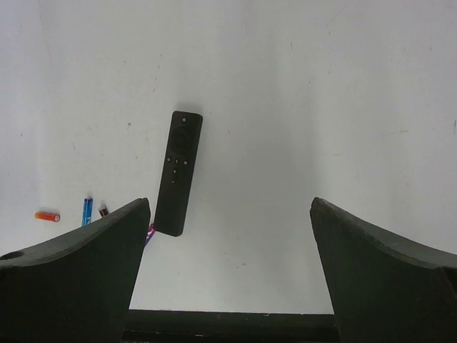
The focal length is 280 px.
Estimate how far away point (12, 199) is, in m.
0.454
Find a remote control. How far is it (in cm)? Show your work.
Location: (186, 124)
Edges: (166, 234), (188, 113)
Apparent size = sqrt((188 - 166)^2 + (234 - 113)^2) = 123 px
Physical size: about 14.9 cm
Depth = focal length * physical size / apparent size = 280 * 14.9 / 123 = 33.9 cm
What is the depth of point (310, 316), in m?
0.296
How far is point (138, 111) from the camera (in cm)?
37.1
